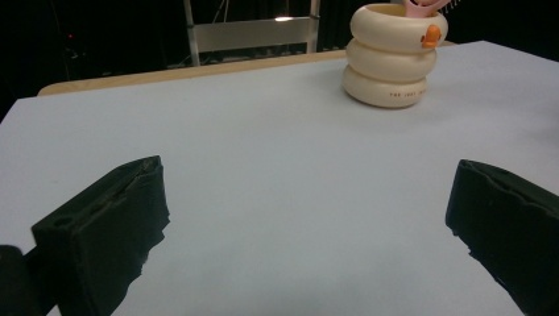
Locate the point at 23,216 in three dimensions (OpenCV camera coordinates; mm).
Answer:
(-178, 40, 198)

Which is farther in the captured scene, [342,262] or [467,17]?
[467,17]

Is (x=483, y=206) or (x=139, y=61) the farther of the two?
(x=139, y=61)

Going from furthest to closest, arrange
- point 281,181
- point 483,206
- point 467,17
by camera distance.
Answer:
point 467,17
point 281,181
point 483,206

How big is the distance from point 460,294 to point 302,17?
5.897 ft

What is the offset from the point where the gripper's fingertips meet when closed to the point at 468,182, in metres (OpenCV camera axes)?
(0.044, -0.001, -0.034)

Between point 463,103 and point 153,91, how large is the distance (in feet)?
1.284

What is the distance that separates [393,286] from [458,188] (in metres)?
0.105

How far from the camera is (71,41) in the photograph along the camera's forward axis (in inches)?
61.07

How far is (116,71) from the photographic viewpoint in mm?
1701

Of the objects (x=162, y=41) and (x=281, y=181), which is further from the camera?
(x=162, y=41)

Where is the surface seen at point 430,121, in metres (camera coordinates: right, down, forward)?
(0.168, -0.041, 0.317)

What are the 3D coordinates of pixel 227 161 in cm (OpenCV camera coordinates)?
(-4.6, 0.2, 25.3)

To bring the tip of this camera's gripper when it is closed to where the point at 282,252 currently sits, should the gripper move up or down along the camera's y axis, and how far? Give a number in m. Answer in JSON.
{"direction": "down", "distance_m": 0.052}

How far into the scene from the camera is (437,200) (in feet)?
0.722

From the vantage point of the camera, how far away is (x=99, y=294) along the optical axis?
58 millimetres

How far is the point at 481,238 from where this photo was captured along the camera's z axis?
76 mm

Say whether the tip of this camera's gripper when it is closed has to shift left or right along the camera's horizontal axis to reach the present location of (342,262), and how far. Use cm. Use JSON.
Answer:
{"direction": "right", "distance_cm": 2.9}

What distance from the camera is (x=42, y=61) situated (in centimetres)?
102.0

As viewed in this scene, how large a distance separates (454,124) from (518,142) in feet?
0.198

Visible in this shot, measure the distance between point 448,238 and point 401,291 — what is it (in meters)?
0.058

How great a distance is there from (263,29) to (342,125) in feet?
5.139

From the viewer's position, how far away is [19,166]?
23.9 cm

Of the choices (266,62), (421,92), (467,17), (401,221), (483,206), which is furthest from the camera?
(467,17)

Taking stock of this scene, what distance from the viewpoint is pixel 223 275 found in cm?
16.7

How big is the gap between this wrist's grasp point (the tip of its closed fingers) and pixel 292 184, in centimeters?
11.8

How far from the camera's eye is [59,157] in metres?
0.251
